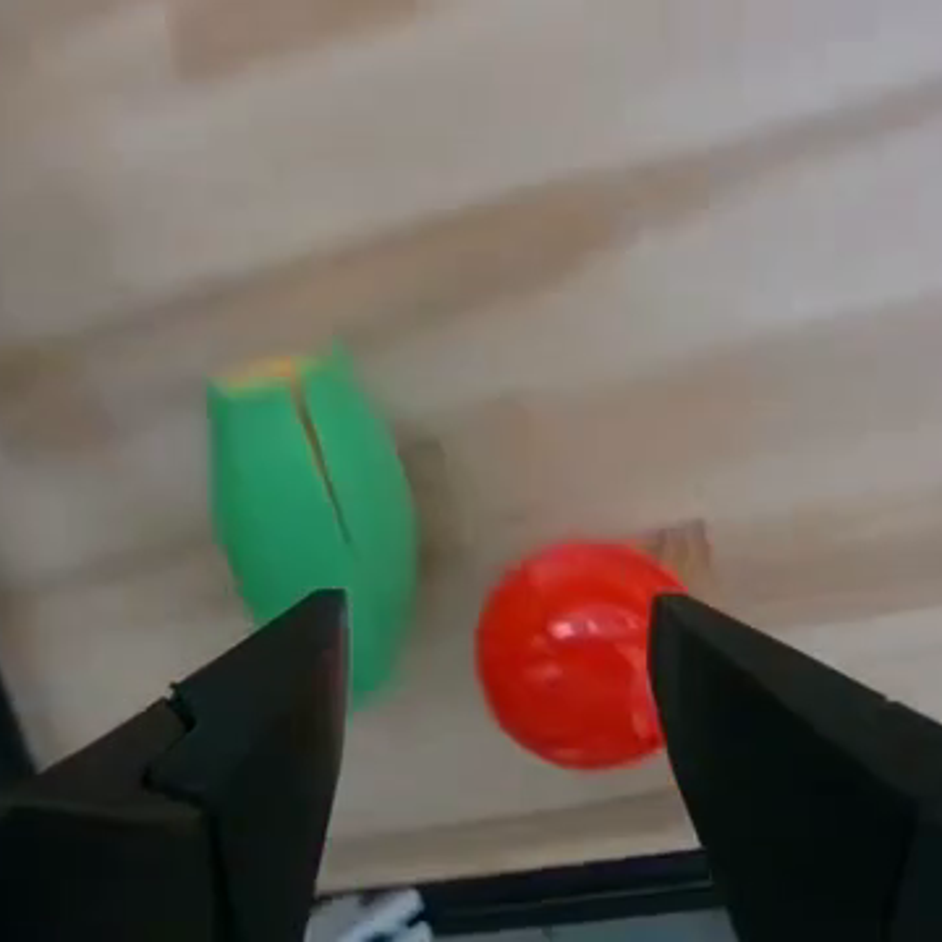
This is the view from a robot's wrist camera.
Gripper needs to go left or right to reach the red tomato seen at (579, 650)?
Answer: Right.
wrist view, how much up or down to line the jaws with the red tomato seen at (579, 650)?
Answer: Down 49 millimeters.
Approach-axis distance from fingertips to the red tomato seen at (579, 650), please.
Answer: 74 millimeters.
